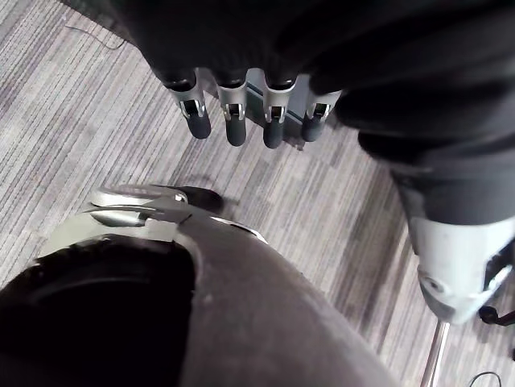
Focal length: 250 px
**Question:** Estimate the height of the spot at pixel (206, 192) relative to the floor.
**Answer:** 0.000m

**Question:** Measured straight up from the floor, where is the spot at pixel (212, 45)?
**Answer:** 0.549m

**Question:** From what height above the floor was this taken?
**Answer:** 0.621m

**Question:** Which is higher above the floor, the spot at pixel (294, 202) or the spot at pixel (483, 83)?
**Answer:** the spot at pixel (483, 83)

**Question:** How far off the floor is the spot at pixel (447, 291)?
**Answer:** 0.543m

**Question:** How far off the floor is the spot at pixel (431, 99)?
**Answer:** 0.579m

